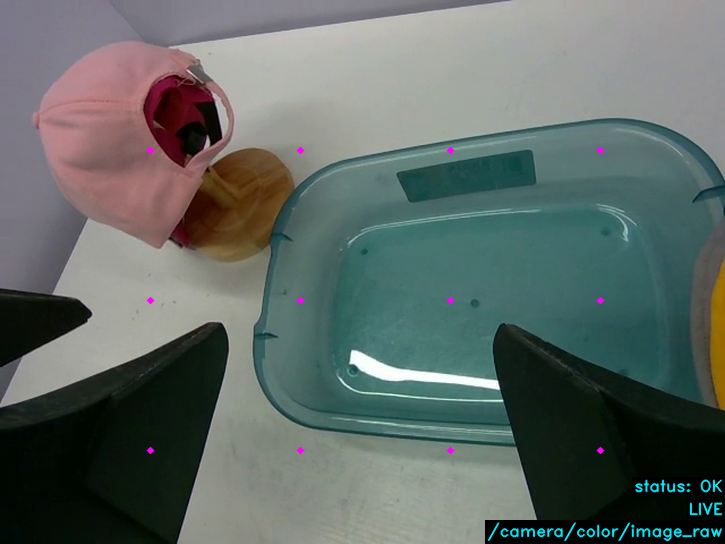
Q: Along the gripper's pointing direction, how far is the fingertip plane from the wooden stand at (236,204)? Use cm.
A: 33.5 cm or so.
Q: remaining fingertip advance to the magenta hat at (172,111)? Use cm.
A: Around 29.5 cm to go.
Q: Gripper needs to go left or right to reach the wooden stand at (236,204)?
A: Easy: left.
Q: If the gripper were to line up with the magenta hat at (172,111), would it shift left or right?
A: Easy: left.
